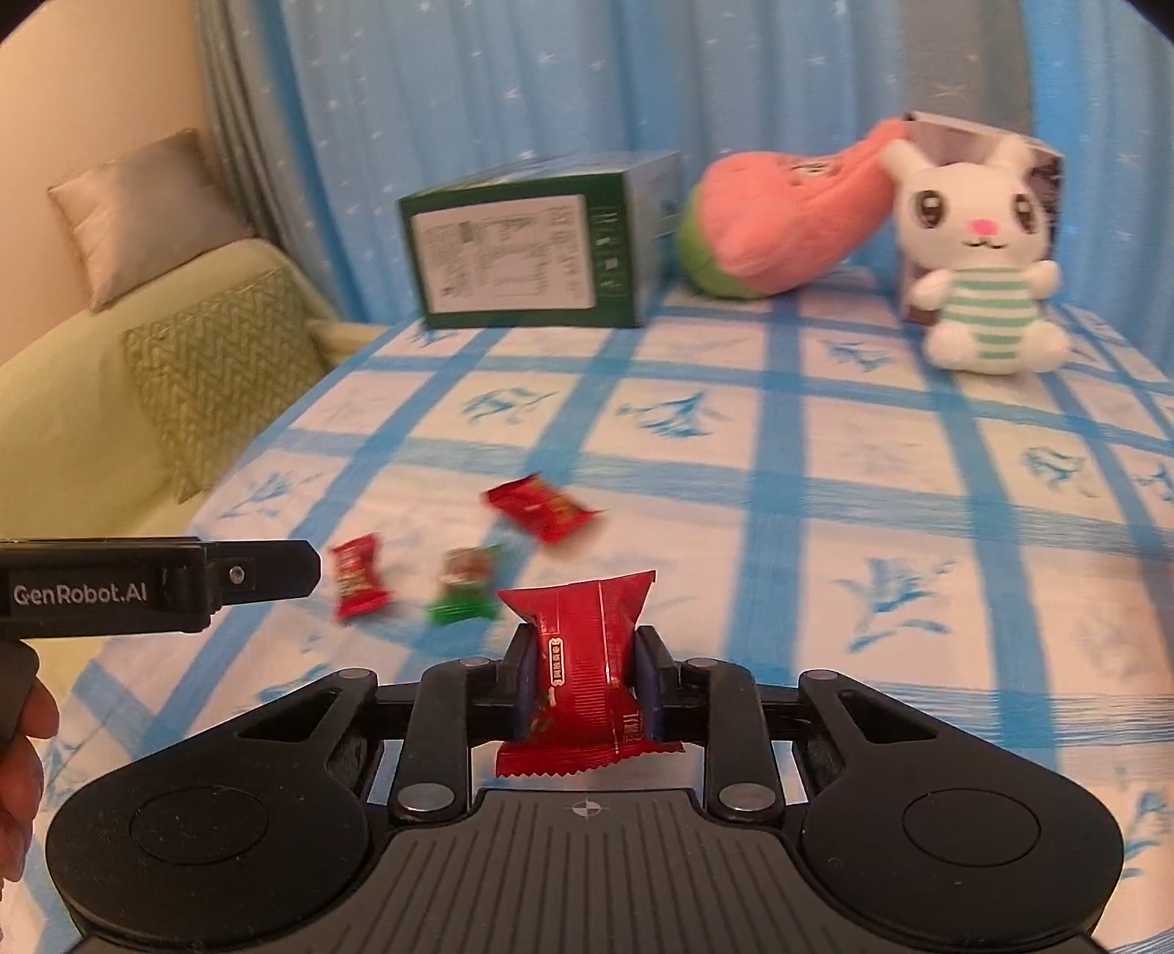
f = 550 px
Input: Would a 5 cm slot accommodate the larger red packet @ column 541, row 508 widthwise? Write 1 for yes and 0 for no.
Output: 1
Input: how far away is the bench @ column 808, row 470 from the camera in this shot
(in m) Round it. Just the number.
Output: 0.27
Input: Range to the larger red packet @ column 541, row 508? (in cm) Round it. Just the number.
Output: 25
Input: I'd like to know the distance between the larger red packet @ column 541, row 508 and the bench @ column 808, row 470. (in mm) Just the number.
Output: 137
